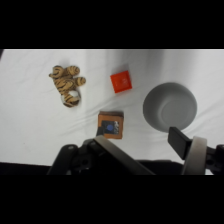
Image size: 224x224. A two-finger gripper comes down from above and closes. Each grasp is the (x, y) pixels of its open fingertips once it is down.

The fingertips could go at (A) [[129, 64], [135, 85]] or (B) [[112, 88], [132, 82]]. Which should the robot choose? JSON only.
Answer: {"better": "B", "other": "slips"}

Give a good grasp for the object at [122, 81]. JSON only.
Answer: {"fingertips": [[109, 85], [133, 78]]}

